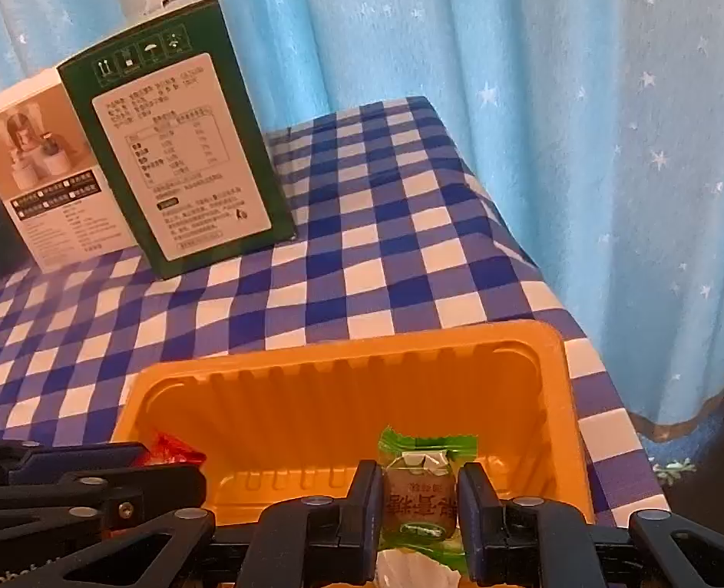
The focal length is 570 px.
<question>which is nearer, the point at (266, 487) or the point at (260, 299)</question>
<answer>the point at (266, 487)</answer>
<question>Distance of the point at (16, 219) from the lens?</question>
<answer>20.2 inches</answer>
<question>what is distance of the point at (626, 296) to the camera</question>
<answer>32.5 inches</answer>
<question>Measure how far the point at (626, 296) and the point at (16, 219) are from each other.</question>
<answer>32.6 inches</answer>
